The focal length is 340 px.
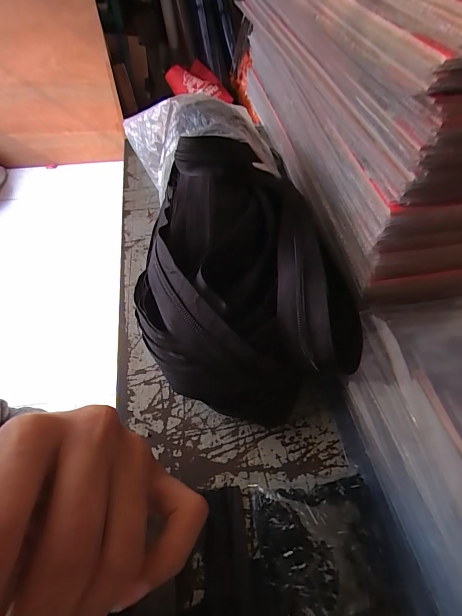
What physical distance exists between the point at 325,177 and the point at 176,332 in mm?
239

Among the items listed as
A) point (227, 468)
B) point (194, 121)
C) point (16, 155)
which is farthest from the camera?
point (16, 155)

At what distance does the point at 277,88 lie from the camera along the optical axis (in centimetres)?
48.7

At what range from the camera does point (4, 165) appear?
195.3 centimetres

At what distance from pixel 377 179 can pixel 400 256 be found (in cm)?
6.3

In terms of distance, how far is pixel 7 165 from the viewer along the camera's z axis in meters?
1.96

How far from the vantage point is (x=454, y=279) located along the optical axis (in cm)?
29.2

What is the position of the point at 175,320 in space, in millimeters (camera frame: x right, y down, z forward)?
(-34, 8, 212)

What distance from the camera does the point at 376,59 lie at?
0.23 metres

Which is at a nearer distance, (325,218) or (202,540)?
(202,540)

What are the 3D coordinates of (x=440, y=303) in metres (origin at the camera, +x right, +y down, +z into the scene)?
(0.182, -0.003, 0.286)

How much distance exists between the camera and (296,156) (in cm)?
44.4

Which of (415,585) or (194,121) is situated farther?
(194,121)

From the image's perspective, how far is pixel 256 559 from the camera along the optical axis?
225mm

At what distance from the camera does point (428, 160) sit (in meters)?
0.21

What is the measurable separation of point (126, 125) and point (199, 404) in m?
0.43

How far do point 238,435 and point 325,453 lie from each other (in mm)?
71

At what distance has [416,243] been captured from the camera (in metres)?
0.26

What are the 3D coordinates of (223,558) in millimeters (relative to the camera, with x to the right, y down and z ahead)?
(-5, 173, 227)

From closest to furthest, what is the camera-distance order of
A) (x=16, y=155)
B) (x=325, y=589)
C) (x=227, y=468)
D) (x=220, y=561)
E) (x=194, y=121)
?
(x=325, y=589) → (x=220, y=561) → (x=227, y=468) → (x=194, y=121) → (x=16, y=155)

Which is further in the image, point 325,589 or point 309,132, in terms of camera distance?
point 309,132

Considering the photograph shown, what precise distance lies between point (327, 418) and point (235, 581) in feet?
0.44

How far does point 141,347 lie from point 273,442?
0.15m
